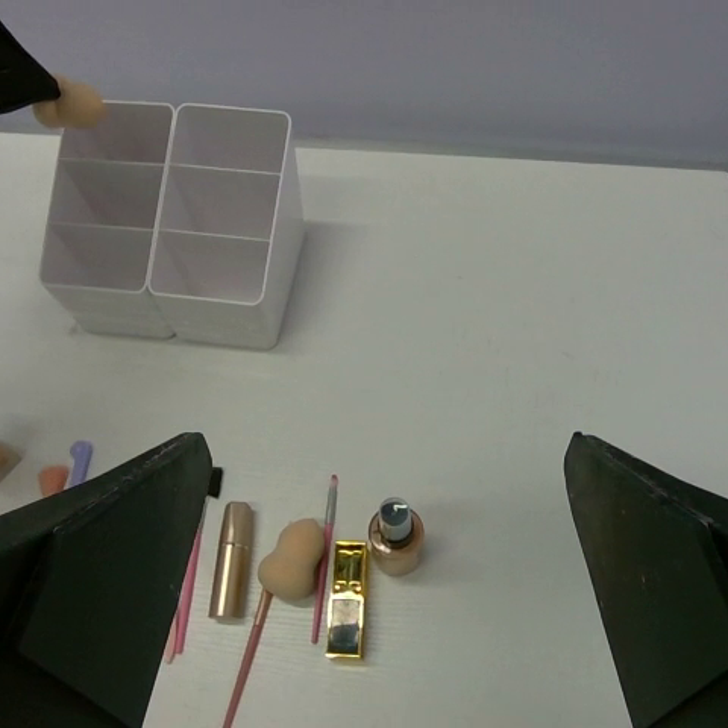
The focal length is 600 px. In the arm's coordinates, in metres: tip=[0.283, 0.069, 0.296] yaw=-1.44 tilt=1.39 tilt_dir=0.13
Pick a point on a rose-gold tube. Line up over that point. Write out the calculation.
Rose-gold tube: at (231, 577)
Where the gripper would land: (400, 616)
Offset right in the picture ~ -0.116 m
Offset up in the picture ~ 0.023 m
Picture right, in the arm's axes = (cos(yaw), sin(yaw)) = (cos(-1.44), sin(-1.44)) = (0.130, -0.991)
Picture up, in the arm's axes = (-sin(yaw), cos(yaw)) = (0.991, 0.130)
Move = offset right * picture right + offset up * picture up = -0.116 * (0.130, -0.991) + 0.023 * (0.991, 0.130) = (0.008, 0.118) m
New position = tip + move = (0.283, 0.069) + (0.008, 0.118) = (0.291, 0.187) m
Length of the move = sqrt(0.008**2 + 0.118**2) = 0.118 m
Already lined up (within 0.02 m)? 0.118 >= 0.02, so no
